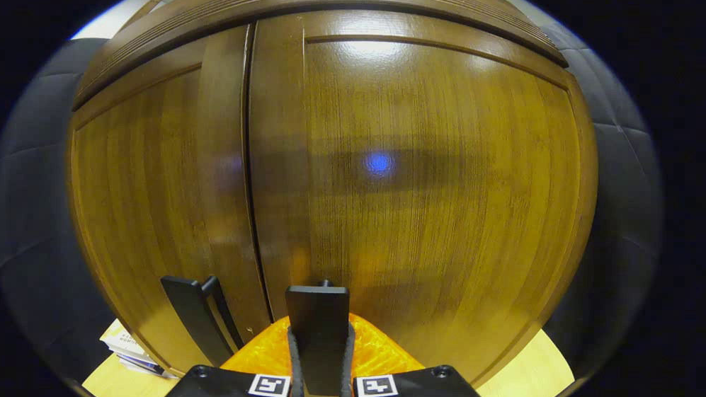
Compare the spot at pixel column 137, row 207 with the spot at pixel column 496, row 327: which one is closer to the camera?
the spot at pixel column 137, row 207
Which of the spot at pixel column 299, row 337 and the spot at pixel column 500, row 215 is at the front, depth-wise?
the spot at pixel column 299, row 337
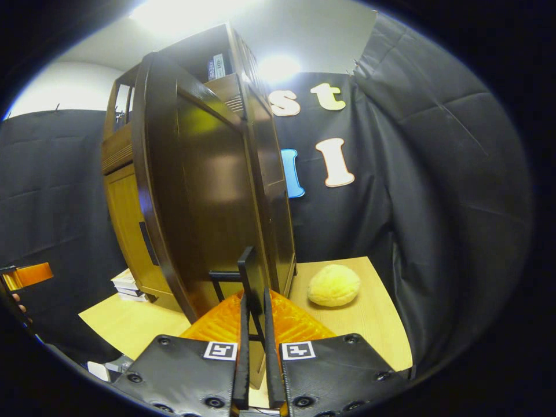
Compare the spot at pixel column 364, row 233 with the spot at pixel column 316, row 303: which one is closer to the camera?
the spot at pixel column 316, row 303
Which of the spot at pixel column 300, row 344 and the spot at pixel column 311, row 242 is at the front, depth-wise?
the spot at pixel column 300, row 344
